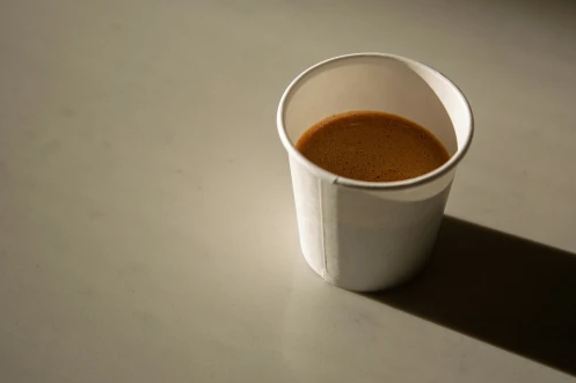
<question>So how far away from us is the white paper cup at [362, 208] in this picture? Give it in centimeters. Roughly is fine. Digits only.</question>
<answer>39</answer>
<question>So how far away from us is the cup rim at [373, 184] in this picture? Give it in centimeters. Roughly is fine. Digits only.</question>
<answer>38</answer>
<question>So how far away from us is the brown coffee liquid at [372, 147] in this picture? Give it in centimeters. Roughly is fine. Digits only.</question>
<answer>43</answer>
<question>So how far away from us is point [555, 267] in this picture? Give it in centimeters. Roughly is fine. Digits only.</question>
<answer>44</answer>
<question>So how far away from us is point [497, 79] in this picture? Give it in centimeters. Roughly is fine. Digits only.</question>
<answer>51</answer>
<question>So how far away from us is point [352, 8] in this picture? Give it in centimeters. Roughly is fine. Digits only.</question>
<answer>55</answer>
